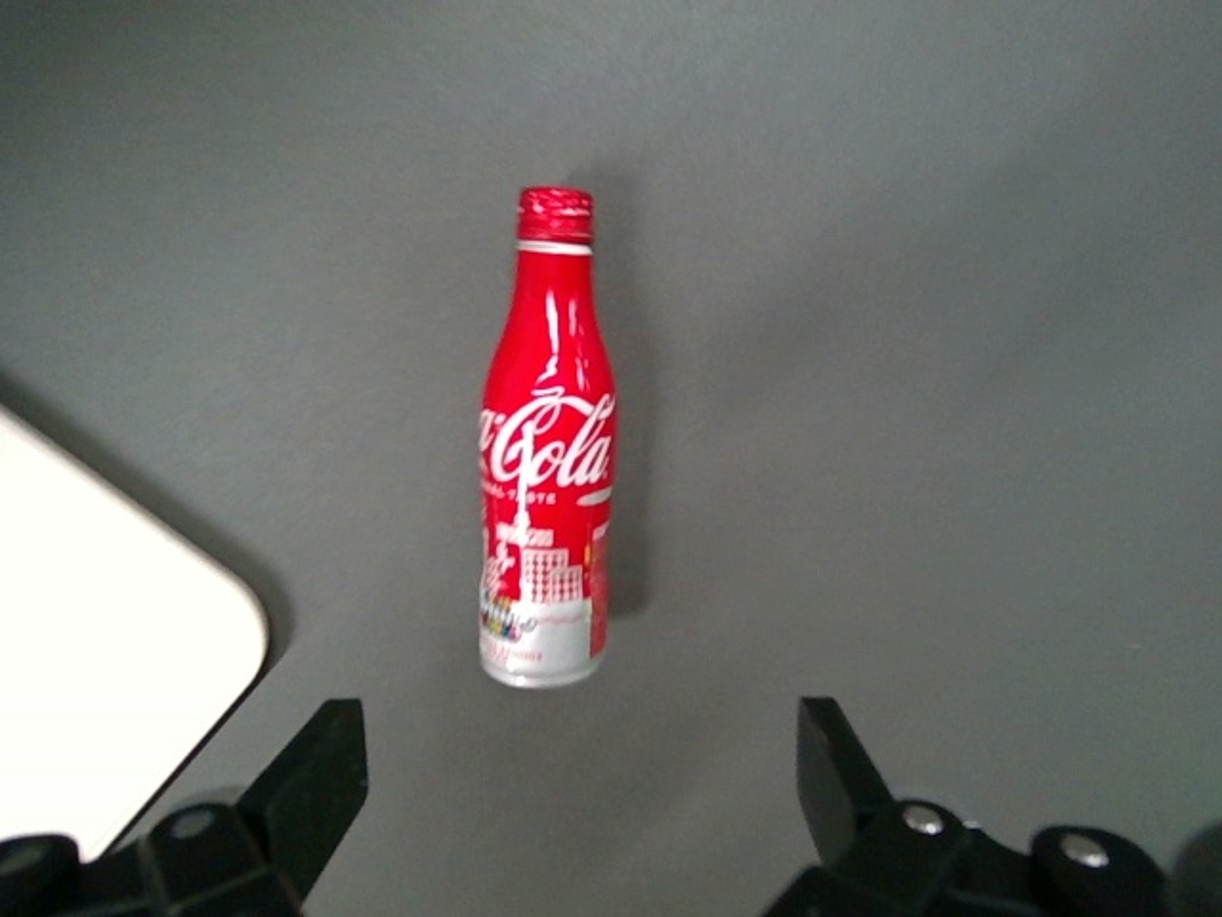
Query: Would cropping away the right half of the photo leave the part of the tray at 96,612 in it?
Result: Yes
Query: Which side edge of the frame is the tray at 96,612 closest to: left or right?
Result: Left
